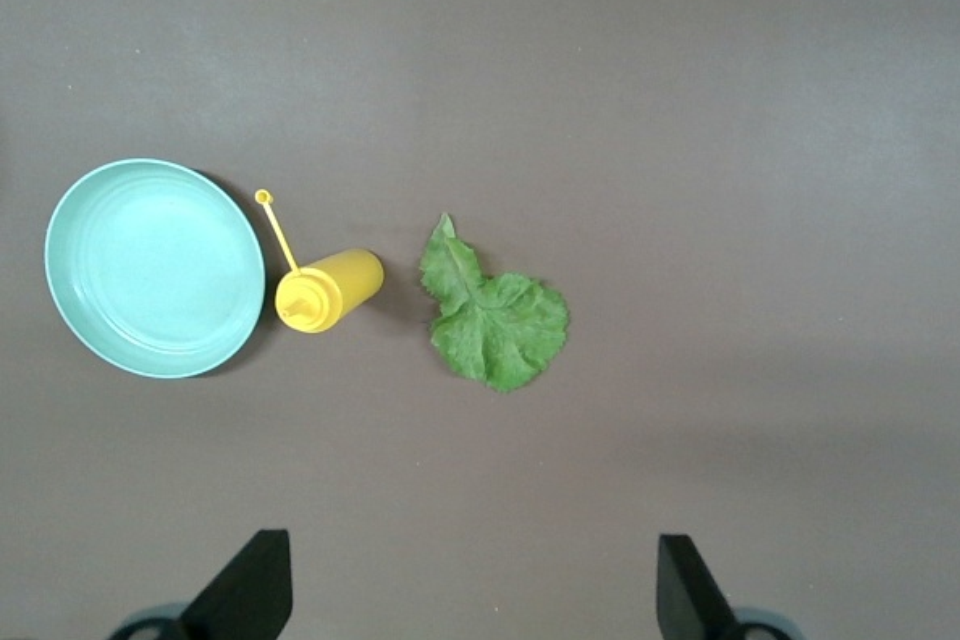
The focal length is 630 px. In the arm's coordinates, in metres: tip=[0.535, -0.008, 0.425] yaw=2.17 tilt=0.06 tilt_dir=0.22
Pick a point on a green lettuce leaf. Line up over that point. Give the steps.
Green lettuce leaf: at (495, 319)
Where the gripper would land: (515, 307)
Gap right in the image ≈ -0.019 m
Gap up in the image ≈ -0.010 m
Image right, in the arm's axes = (cos(yaw), sin(yaw)) = (cos(2.17), sin(2.17)) = (-0.564, 0.826)
Image up, in the arm's axes = (-sin(yaw), cos(yaw)) = (-0.826, -0.564)
Move = gap right × image right + gap up × image up = -0.019 × (-0.564, 0.826) + (-0.010) × (-0.826, -0.564) = (0.019, -0.010) m
Goal = tip + move = (0.535, -0.008) + (0.019, -0.010) = (0.554, -0.018) m
Length of the move = √(0.019² + (-0.010)²) = 0.021 m
Lined up already (within 0.02 m)? 0.021 ≥ 0.02, so no
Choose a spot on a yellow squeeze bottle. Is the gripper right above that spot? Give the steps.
Yellow squeeze bottle: at (327, 291)
Where the gripper would land: (515, 307)
Gap right in the image ≈ -0.128 m
Gap up in the image ≈ 0.034 m
Image right, in the arm's axes = (cos(yaw), sin(yaw)) = (cos(2.17), sin(2.17)) = (-0.564, 0.826)
Image up, in the arm's axes = (-sin(yaw), cos(yaw)) = (-0.826, -0.564)
Move = gap right × image right + gap up × image up = -0.128 × (-0.564, 0.826) + 0.034 × (-0.826, -0.564) = (0.044, -0.125) m
Goal = tip + move = (0.535, -0.008) + (0.044, -0.125) = (0.579, -0.133) m
Length of the move = √(0.044² + (-0.125)²) = 0.133 m
Lined up (within 0.02 m)? 0.133 ≥ 0.02, so no
